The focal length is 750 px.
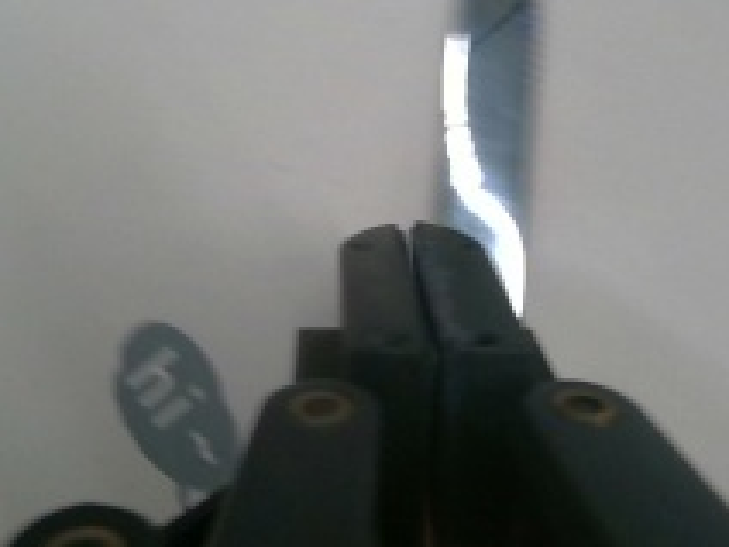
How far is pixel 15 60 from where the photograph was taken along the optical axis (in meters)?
0.15

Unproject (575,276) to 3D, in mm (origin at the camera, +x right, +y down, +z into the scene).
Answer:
(37, 1, 134)

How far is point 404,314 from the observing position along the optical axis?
88mm

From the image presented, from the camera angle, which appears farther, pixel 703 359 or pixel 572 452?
pixel 703 359

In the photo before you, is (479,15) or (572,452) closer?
(572,452)

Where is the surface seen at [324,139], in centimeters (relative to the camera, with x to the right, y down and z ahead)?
(-0.8, -2.6, 14.2)

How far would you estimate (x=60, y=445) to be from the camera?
13.4 cm

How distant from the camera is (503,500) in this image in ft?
0.26

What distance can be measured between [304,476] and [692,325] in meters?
0.09

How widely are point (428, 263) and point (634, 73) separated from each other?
0.07 metres

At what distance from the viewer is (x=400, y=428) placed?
81 mm

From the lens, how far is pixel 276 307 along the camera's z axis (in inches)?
5.36

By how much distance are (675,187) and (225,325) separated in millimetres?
85

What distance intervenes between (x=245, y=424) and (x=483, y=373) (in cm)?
6.4

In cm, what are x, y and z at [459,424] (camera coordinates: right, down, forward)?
(1.0, 1.6, 8.0)

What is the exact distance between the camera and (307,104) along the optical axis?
143 mm

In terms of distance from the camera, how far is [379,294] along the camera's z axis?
0.302 ft

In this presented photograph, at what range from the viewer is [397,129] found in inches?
5.56

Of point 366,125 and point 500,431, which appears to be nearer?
point 500,431
